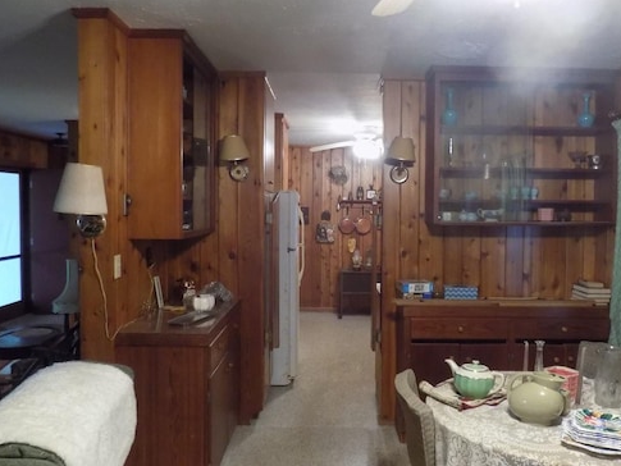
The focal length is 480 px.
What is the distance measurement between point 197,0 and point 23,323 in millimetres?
5582

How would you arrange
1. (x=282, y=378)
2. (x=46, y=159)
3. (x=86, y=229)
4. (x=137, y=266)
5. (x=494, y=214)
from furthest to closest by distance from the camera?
(x=46, y=159), (x=282, y=378), (x=494, y=214), (x=137, y=266), (x=86, y=229)

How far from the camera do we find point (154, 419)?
2.47 meters

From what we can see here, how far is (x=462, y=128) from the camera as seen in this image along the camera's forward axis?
328 centimetres

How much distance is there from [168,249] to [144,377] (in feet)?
3.65

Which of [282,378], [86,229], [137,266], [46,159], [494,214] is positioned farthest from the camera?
[46,159]

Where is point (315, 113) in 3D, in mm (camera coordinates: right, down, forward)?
(59, -1202, 4871)

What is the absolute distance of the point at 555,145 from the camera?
3.32 meters

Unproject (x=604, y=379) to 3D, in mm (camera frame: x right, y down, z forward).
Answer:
(1199, 597, 1875)

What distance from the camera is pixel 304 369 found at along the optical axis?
4627 mm

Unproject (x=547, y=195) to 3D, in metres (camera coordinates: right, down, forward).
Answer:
(1.69, -0.27, 3.34)

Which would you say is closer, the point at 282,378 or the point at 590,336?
the point at 590,336

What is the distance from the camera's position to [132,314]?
8.78ft

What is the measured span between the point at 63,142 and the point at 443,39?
6043 millimetres

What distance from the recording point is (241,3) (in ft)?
7.35

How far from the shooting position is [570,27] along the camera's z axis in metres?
2.34

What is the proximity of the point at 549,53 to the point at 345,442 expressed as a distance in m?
2.72

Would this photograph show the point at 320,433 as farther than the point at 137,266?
Yes

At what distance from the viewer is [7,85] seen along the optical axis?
394 centimetres

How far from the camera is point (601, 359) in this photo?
6.23 feet

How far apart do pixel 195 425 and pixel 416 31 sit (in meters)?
2.31

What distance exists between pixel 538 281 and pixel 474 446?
2.07m

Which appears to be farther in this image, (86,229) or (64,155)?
(64,155)
